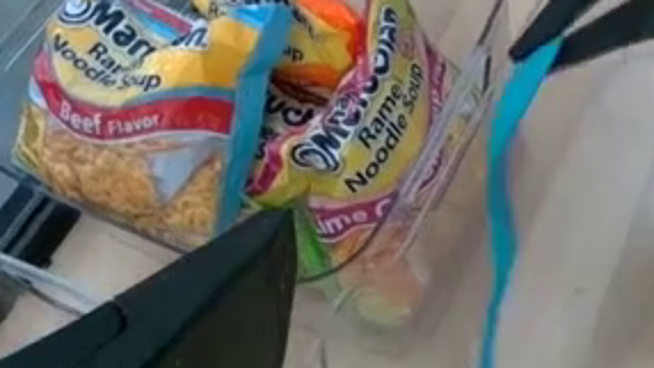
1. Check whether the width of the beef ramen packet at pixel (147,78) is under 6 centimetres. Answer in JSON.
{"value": false}
